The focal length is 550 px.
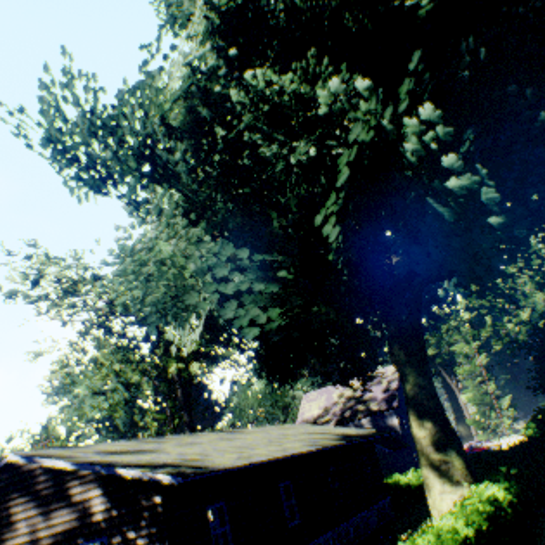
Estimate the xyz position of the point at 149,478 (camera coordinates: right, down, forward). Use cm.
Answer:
(-334, 566, 1564)

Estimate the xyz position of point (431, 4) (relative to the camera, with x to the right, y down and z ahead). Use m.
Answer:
(4.88, -8.19, 16.45)

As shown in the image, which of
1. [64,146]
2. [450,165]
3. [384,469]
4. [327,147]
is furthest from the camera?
[384,469]

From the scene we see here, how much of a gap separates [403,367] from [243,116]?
12.5 m

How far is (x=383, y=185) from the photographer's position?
14.1 m

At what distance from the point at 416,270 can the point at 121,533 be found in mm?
11368

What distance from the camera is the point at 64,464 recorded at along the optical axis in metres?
17.1

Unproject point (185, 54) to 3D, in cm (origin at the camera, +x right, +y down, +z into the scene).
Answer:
(-239, -616, 1566)

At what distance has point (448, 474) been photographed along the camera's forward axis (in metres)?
20.4

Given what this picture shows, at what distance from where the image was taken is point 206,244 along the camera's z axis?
22584 mm

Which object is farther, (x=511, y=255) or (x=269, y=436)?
(x=269, y=436)

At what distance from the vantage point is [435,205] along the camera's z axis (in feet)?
43.4

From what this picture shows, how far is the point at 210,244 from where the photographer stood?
2270cm

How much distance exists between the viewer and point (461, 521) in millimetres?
13100

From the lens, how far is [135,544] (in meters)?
16.0

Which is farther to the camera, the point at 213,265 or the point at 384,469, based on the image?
the point at 384,469

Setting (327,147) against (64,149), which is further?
(64,149)

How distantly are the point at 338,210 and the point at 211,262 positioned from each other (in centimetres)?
756

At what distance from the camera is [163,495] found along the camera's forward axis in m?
16.1

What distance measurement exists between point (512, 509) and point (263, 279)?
36.4ft

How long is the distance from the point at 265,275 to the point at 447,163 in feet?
32.2

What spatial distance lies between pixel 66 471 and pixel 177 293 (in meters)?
6.93

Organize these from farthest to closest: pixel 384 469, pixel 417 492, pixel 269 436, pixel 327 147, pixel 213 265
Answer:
1. pixel 384 469
2. pixel 417 492
3. pixel 269 436
4. pixel 213 265
5. pixel 327 147
